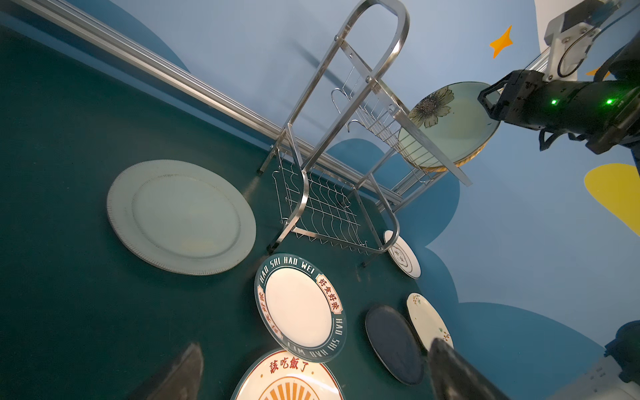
Operator: The lettered plate located at 298,303 is how far from the camera (centimeters)? Return JSON.
Robot: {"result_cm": 41.7}
Operator: Does the lettered plate located at 298,303 appear on the left or right relative to the tool tip? Return JSON.
Robot: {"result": "left"}
